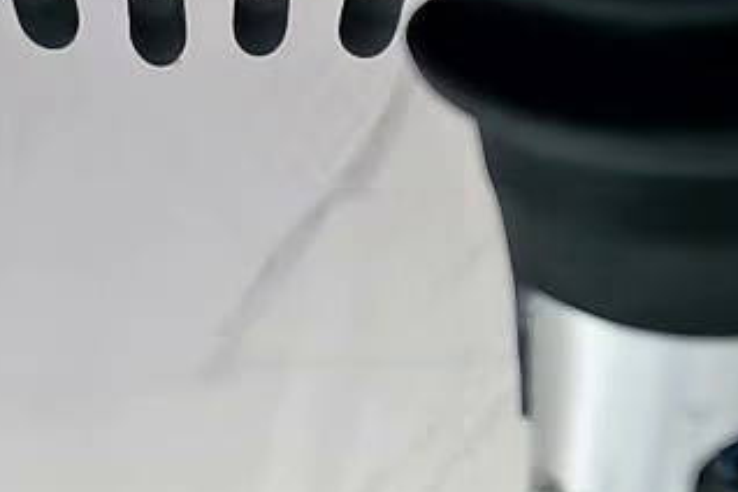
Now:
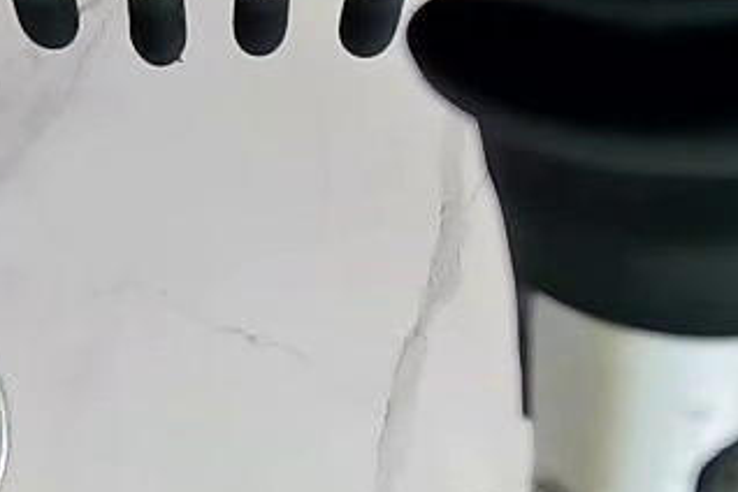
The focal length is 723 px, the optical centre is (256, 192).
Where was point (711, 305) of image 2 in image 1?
on the gripper
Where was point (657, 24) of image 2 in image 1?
on the gripper
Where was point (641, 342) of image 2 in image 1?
on the gripper
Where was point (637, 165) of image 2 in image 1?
on the gripper
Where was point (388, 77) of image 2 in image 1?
out of view
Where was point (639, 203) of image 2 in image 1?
on the gripper
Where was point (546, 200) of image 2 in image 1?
on the gripper
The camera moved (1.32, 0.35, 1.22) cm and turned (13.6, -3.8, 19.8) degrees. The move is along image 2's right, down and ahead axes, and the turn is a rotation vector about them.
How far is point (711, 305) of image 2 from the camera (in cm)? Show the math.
Match in image 1: it moves with the camera, so can't triangulate
Depth by eye ≈ 6.8 cm
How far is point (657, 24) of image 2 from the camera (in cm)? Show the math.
Match in image 1: it moves with the camera, so can't triangulate
Depth by eye ≈ 5.6 cm
